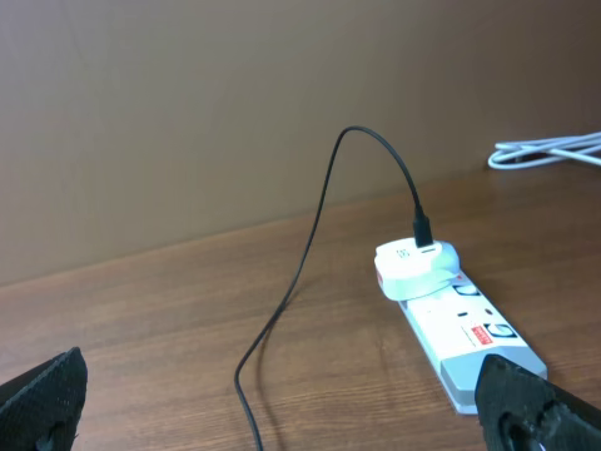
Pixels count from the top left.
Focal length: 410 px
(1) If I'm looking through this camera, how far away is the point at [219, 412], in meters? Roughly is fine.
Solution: 0.32 m.
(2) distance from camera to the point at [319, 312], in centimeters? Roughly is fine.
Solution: 41 cm.
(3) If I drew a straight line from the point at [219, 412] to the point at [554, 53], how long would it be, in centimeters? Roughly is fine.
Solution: 60 cm.
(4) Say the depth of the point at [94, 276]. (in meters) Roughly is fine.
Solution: 0.61 m.
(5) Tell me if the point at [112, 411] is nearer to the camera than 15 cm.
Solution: No.
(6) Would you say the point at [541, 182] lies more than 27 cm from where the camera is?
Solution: Yes.
